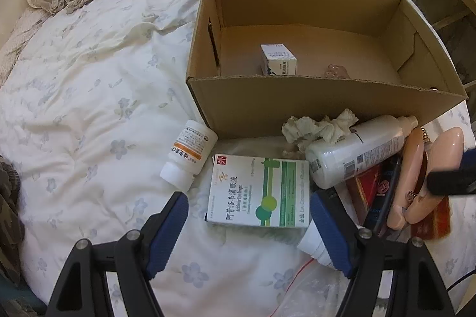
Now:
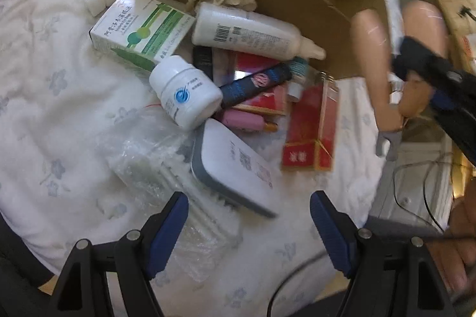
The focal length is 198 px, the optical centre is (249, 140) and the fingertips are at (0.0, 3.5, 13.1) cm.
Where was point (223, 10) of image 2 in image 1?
[339, 145]
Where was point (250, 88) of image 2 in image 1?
[384, 207]
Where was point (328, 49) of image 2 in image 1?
[415, 111]
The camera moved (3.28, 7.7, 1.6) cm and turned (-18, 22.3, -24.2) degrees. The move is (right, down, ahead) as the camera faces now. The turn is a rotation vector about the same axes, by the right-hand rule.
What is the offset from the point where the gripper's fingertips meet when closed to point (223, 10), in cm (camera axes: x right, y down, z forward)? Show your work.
Match in image 1: (339, 145)
Lens distortion: too large to triangulate
Depth by eye ≈ 12.8 cm
Right of the camera ≈ -2.1 cm
Down from the camera ≈ -10.0 cm
Offset = (right, down, depth) − fingertips = (-2.1, -10.0, 12.8) − (0.0, 3.5, 13.1) = (-2.1, -13.5, -0.3) cm
If I closed now, would that point be between the fingertips? no
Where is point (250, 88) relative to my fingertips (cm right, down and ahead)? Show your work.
Match in image 1: (384, 207)
Lens distortion: too large to triangulate
Depth by eye ≈ 16.8 cm
Right of the camera = (x − centre x) × depth ÷ focal length = (250 − 249) × 16.8 ÷ 198 = 0.1 cm
Down from the camera = (y − centre y) × depth ÷ focal length = (88 − 140) × 16.8 ÷ 198 = -4.4 cm
Offset = (right, down, depth) − fingertips = (0.1, -4.4, 16.8) − (0.0, 3.5, 13.1) = (0.1, -7.9, 3.7) cm
If I closed now, would that point be between the fingertips? no
